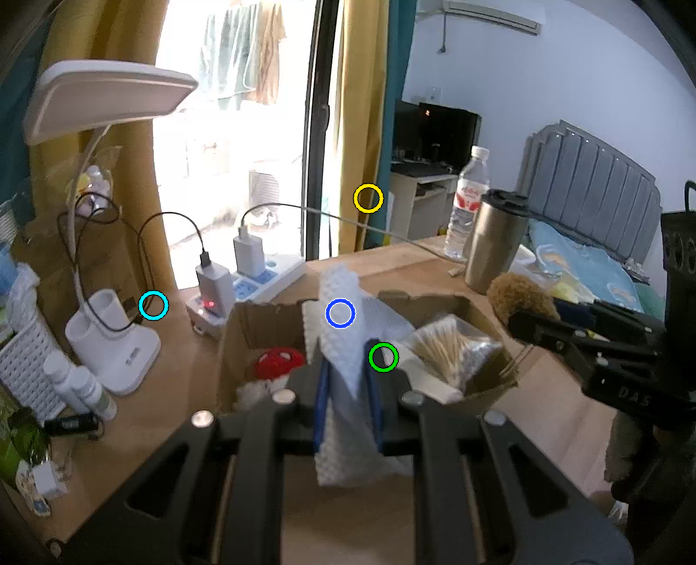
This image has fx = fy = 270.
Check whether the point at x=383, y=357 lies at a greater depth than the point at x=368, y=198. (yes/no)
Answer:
No.
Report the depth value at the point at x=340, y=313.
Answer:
Around 11.5 centimeters.
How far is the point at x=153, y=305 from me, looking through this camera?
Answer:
Around 32.4 centimeters.
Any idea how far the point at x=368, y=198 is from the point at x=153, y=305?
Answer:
Around 89.9 centimeters.
